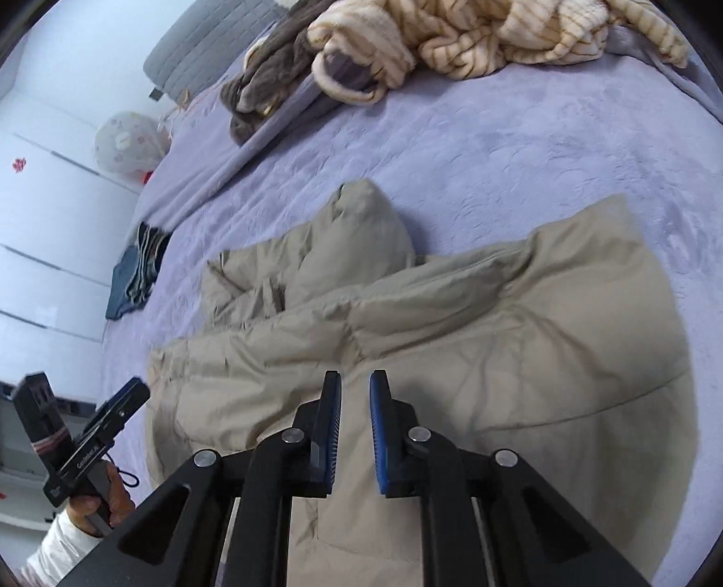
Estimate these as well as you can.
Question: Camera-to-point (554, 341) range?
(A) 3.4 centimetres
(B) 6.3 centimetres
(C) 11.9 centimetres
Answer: (C) 11.9 centimetres

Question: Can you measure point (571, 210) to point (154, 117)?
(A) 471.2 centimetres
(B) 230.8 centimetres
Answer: (B) 230.8 centimetres

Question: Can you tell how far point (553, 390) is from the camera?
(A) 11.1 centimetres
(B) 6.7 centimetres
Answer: (A) 11.1 centimetres

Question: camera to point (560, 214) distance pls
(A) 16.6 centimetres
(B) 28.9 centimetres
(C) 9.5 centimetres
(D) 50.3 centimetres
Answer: (A) 16.6 centimetres

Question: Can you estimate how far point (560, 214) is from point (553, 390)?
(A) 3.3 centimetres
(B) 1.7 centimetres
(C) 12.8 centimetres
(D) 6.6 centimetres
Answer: (C) 12.8 centimetres

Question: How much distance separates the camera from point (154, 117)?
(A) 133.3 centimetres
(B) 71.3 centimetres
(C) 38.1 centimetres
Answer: (A) 133.3 centimetres

